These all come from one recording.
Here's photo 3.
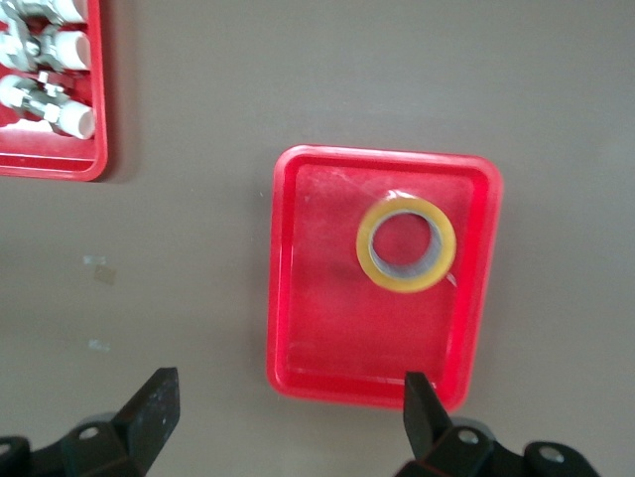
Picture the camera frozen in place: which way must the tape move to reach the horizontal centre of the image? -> left
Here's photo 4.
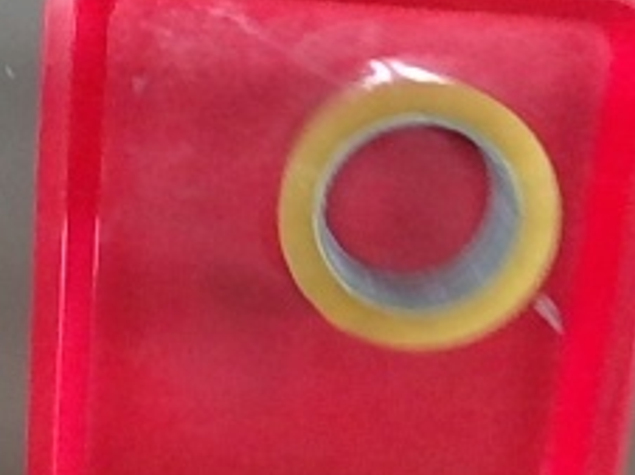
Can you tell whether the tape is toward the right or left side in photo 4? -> right
